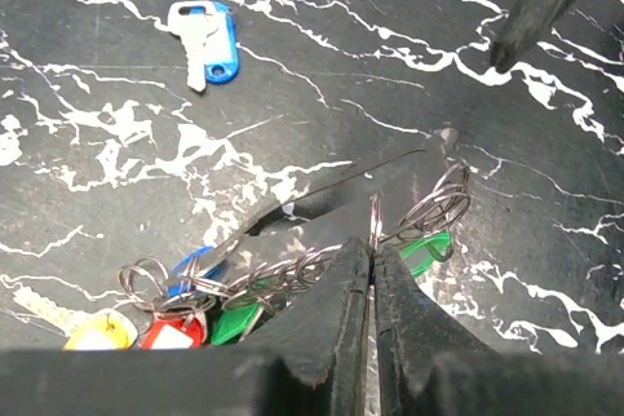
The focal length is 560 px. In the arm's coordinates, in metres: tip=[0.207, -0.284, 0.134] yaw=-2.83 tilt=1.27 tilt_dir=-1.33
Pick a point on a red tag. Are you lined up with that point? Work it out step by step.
Red tag: pixel (182, 333)
Where the gripper would land if lowered straight down: (317, 318)
Gap right in the picture ≈ -0.058 m
Gap up in the picture ≈ -0.011 m
Picture right, in the arm's axes = (cos(yaw), sin(yaw)) = (cos(-2.83), sin(-2.83)) = (-0.952, -0.307)
Picture up, in the arm's axes = (-sin(yaw), cos(yaw)) = (0.307, -0.952)
Move = gap right × picture right + gap up × picture up = -0.058 × (-0.952, -0.307) + (-0.011) × (0.307, -0.952) = (0.052, 0.028) m
Goal = tip + move = (0.207, -0.284) + (0.052, 0.028) = (0.259, -0.256) m
Distance to move = √(0.052² + 0.028²) = 0.059 m
Lined up (within 0.02 m)? 0.059 ≥ 0.02, so no
